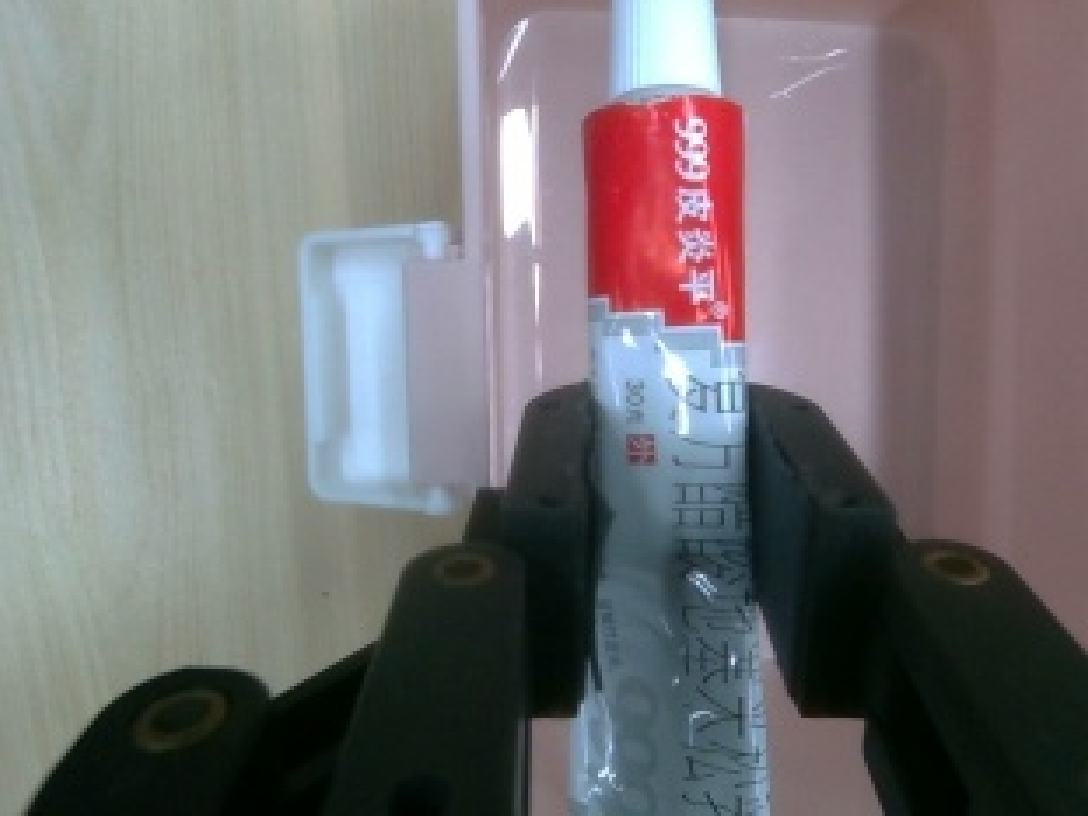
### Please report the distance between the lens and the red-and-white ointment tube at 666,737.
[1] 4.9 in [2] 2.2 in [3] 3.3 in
[3]

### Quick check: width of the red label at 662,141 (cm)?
1.6 cm

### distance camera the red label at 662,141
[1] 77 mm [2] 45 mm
[1]

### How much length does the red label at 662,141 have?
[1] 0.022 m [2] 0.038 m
[1]

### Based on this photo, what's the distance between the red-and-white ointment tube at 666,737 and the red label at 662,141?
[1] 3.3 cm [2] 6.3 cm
[2]

